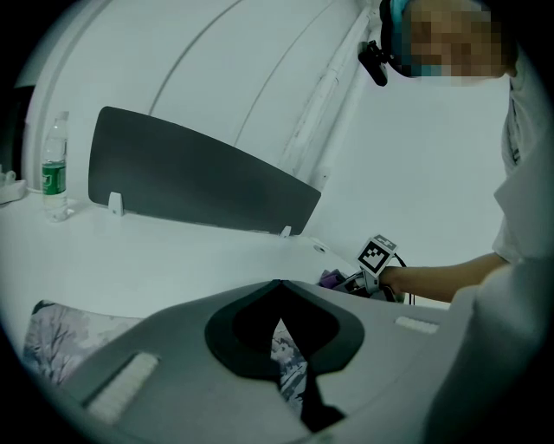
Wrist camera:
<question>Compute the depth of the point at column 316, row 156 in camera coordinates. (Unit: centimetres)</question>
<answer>The camera is 65.4 cm from the point at column 316, row 156.</answer>
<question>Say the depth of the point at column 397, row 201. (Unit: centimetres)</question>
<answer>Approximately 48.8 cm.</answer>
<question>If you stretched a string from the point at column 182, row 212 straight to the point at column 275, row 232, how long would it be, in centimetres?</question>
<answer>It's about 36.1 cm.</answer>
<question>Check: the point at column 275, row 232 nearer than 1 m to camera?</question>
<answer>yes</answer>
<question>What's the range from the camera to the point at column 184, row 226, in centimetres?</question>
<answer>Maybe 32.9 cm.</answer>
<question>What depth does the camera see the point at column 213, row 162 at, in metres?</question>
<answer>Depth: 0.303 m.</answer>
